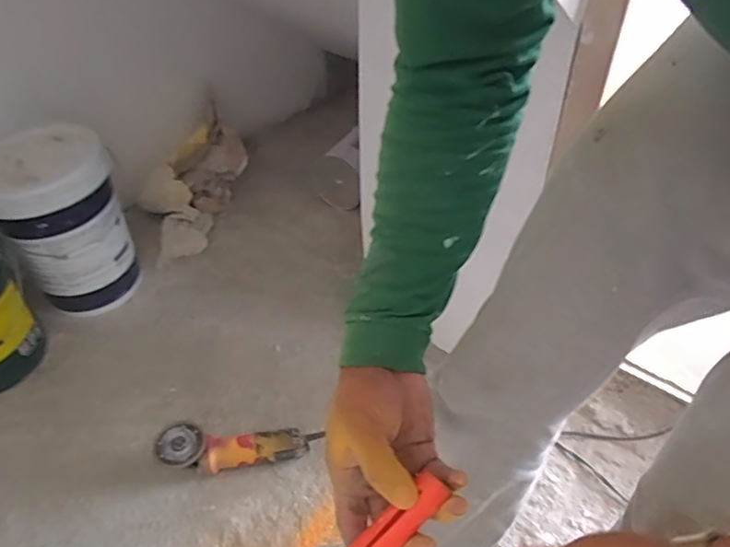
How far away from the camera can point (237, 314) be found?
4.512 feet

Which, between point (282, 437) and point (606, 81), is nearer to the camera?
point (606, 81)

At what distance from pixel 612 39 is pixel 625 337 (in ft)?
1.295

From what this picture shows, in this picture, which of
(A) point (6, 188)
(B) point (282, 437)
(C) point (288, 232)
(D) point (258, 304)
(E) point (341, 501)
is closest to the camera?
(E) point (341, 501)

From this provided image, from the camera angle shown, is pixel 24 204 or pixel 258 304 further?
pixel 258 304

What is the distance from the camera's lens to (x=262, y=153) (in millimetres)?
1852

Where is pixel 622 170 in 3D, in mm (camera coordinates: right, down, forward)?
(203, -79, 488)

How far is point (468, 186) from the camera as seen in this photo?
444mm

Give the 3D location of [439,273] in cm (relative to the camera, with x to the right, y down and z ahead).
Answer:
(5.5, 0.2, 44.8)

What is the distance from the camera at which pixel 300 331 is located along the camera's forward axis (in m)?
1.333

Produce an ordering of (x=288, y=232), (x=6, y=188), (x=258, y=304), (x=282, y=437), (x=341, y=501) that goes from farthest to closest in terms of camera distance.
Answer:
(x=288, y=232), (x=258, y=304), (x=6, y=188), (x=282, y=437), (x=341, y=501)

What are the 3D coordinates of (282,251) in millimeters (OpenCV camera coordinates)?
(-227, -54, 1521)

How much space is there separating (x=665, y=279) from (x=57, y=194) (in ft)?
3.708

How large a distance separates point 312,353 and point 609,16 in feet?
2.762

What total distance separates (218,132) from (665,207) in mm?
1399

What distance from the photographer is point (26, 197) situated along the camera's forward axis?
3.671 ft

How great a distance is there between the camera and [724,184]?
1.515ft

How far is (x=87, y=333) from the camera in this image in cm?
136.3

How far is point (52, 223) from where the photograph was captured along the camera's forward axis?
46.31 inches

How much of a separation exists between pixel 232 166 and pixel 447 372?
1226 mm

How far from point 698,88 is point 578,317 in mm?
190

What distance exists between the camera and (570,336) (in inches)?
20.18

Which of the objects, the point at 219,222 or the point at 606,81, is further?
the point at 219,222
